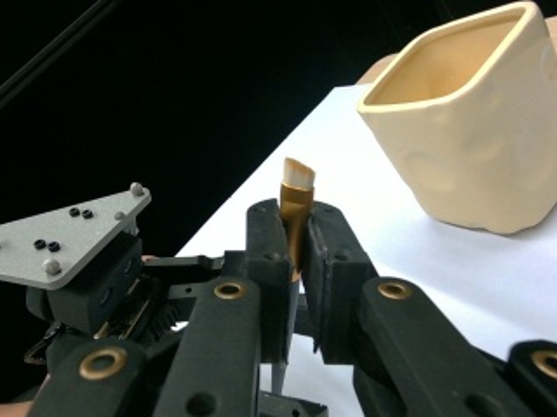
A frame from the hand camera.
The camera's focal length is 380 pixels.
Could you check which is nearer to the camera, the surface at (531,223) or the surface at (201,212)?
The surface at (531,223)
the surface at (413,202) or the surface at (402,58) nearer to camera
The surface at (402,58)
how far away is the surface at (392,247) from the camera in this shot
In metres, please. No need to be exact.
0.30 m
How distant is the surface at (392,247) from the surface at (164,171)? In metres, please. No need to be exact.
0.89 m
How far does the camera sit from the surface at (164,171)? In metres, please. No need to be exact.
1.08 m
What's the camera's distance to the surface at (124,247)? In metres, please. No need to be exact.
0.17 m
